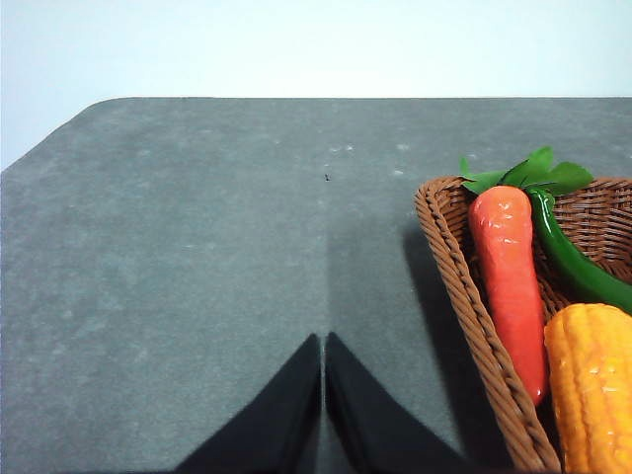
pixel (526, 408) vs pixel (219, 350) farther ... pixel (219, 350)
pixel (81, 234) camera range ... 38.2 cm
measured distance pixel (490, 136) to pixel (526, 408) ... 47.7 cm
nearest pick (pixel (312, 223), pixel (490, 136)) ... pixel (312, 223)
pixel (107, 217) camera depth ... 40.5 cm
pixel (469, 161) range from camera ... 52.0 cm
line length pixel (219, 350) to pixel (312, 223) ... 15.9 cm
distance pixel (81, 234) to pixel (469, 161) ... 40.6 cm
